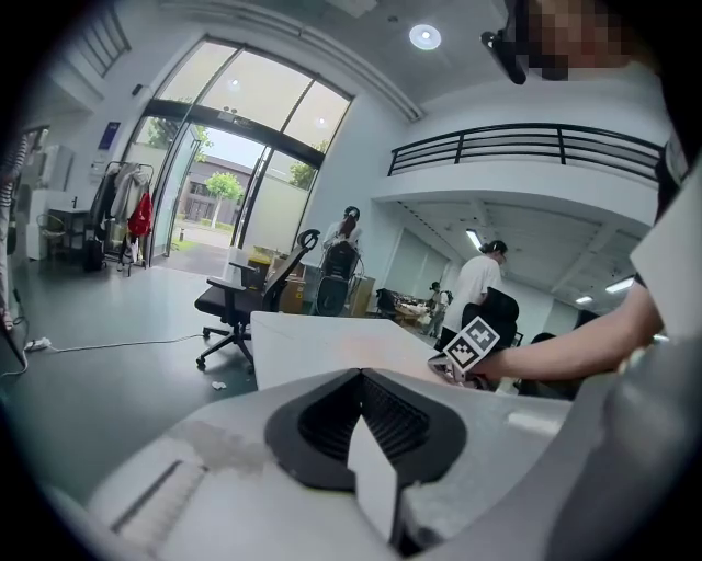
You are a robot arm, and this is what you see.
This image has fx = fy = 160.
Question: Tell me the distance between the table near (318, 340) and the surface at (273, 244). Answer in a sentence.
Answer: The distance from the table near (318, 340) to the surface at (273, 244) is 9.1 feet.

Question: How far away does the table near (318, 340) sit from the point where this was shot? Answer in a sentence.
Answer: In camera coordinates, the table near (318, 340) has a depth of 1.6 feet.

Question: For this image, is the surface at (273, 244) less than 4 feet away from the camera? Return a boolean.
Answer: false

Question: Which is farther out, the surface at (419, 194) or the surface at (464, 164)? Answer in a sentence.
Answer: In this photo, of the surface at (419, 194) and the surface at (464, 164), the more distant one is the surface at (419, 194).

